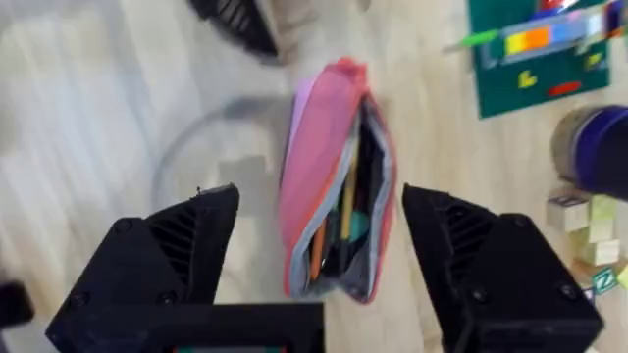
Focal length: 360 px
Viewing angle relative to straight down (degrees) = 14
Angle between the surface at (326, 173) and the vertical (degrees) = 31
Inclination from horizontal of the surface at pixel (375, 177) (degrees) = 86
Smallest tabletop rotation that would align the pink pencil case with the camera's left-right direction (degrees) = 88
